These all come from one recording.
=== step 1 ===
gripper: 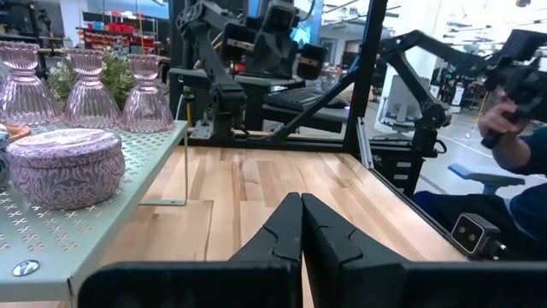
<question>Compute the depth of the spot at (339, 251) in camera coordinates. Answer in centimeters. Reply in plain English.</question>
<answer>The range from the camera to the spot at (339, 251) is 6.4 cm.</answer>
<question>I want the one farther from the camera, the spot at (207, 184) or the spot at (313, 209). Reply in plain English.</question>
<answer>Of the spot at (207, 184) and the spot at (313, 209), the camera is farther from the spot at (207, 184).</answer>
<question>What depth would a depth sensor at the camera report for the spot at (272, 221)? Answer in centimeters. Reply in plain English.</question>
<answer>The distance from the camera to the spot at (272, 221) is 8.0 cm.</answer>
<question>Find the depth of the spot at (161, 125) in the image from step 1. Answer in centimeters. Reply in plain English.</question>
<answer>From where the picture was taken, the spot at (161, 125) in the image from step 1 is about 35.6 cm away.</answer>
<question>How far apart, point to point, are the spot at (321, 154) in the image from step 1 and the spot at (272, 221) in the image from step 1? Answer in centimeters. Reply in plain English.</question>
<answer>Straight-line distance, the spot at (321, 154) in the image from step 1 to the spot at (272, 221) in the image from step 1: 67.5 cm.</answer>
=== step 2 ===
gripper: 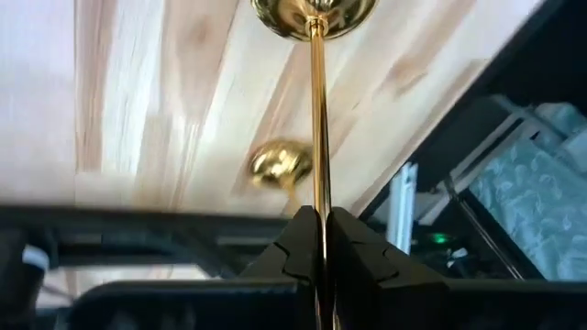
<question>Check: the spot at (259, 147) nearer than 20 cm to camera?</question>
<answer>no</answer>
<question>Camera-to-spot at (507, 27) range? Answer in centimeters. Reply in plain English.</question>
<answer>The distance from the camera to the spot at (507, 27) is 31.3 cm.</answer>
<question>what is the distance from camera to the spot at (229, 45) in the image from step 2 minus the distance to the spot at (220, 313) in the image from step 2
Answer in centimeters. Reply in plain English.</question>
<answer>The additional distance from the camera to the spot at (229, 45) in the image from step 2, beyond the spot at (220, 313) in the image from step 2, is 19.6 cm.</answer>
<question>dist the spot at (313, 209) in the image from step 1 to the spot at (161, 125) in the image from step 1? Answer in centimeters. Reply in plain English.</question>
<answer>The distance of the spot at (313, 209) in the image from step 1 from the spot at (161, 125) in the image from step 1 is about 31.6 cm.</answer>
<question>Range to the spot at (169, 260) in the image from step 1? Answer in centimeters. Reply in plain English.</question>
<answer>Seen from the camera, the spot at (169, 260) in the image from step 1 lies at a depth of 33.4 cm.</answer>
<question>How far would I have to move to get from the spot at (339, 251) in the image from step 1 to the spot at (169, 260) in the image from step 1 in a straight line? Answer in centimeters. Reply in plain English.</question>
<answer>The direct distance between the spot at (339, 251) in the image from step 1 and the spot at (169, 260) in the image from step 1 works out to 32.3 cm.</answer>
